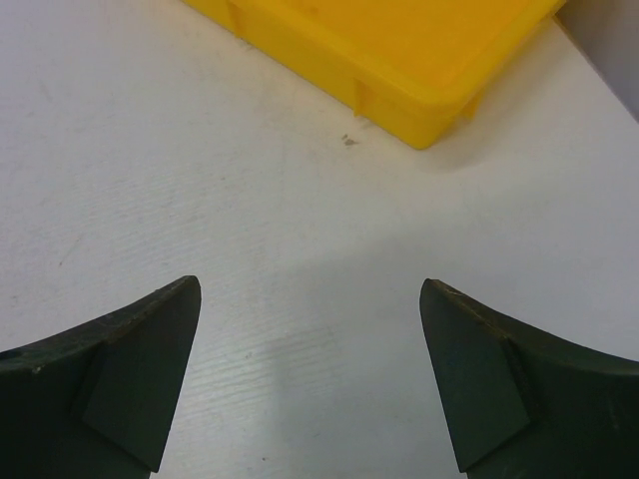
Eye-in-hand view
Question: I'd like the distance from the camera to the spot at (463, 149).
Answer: 25.7 centimetres.

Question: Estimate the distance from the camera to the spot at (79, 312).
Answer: 23.4 centimetres.

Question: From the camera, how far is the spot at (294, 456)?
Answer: 19.4 centimetres.

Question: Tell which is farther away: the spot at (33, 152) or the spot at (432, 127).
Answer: The spot at (33, 152).

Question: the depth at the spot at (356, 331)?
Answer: 21.5 centimetres.

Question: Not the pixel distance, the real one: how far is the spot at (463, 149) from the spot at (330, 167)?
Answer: 8.8 centimetres.

